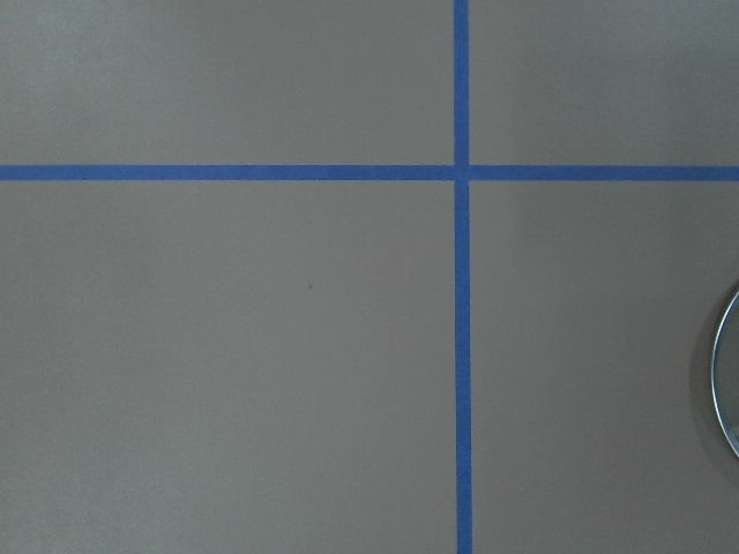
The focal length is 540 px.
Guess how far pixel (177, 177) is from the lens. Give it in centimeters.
approximately 35.6 cm

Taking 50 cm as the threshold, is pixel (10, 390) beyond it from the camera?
no

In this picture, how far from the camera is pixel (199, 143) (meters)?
approximately 0.356 m

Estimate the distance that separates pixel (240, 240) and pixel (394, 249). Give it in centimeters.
approximately 10.2 cm

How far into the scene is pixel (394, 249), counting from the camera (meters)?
approximately 0.357 m

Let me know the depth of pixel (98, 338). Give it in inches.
approximately 13.9 in

